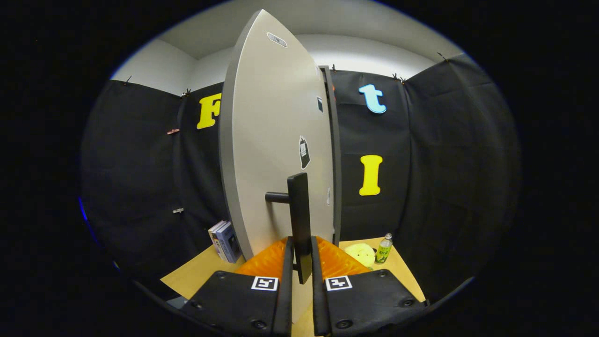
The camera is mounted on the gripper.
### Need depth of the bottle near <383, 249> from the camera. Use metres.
0.50 metres.

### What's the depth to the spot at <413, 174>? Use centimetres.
81 centimetres.

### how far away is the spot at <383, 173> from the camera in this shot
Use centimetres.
86 centimetres.

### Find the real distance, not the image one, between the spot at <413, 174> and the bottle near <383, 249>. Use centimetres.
61 centimetres.

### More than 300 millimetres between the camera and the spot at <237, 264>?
Yes.

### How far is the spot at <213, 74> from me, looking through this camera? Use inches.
31 inches.

